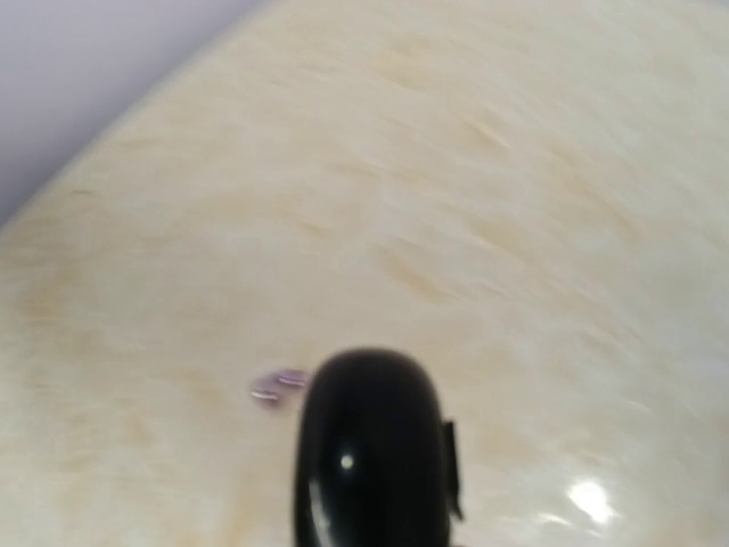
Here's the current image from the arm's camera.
### How much more depth does pixel (83, 186) have than pixel (338, 214), in cm? Format: JSON
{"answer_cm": 20.6}

### Which is the far one, pixel (276, 269) or pixel (456, 264)? Format: JSON
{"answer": "pixel (276, 269)"}

### What's the distance from my viewpoint to pixel (280, 432), in cm? Format: JSON
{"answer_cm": 31.7}

### ok so pixel (542, 75) and pixel (635, 529), which one is further away from the camera in this shot
Format: JSON
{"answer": "pixel (542, 75)"}

